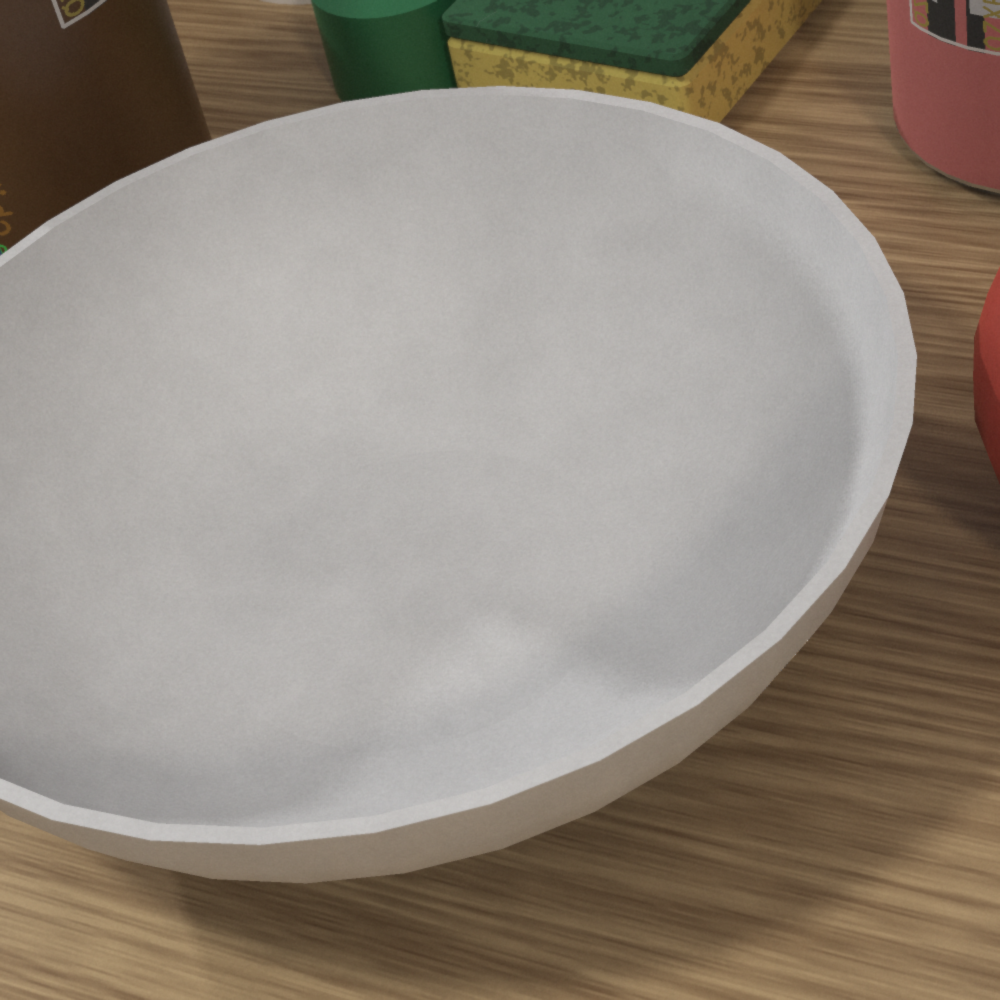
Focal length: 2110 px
### The bowl at (424,474) is how far from the camera? No need to be exact. Answer in a sentence.
The camera is 418 millimetres from the bowl at (424,474).

### Say which is more distant from the camera: pixel (345,657) or the cap at (385,46). Answer in a sentence.
The cap at (385,46) is the more distant one.

### Does pixel (591,765) lie beyond 500 millimetres of the camera? Yes or no?
no

### Pixel (917,483): less than 800 millimetres from camera? Yes or no?
yes

### Determine whether pixel (611,83) is located at a distance greater than 600 millimetres from the camera. Yes or no?
no

### Which one is less deep in the scene, pixel (466,132) or pixel (896,834)? Answer in a sentence.
It looks like pixel (896,834) is nearer.

### Measure how far pixel (724,120) and pixel (466,132) are from each other. No need to be exact. Answer in a sentence.
The distance is about 90 millimetres.

### Say the depth of pixel (724,120). No need to be exact. Tell me briefly.
Depth: 495 millimetres.

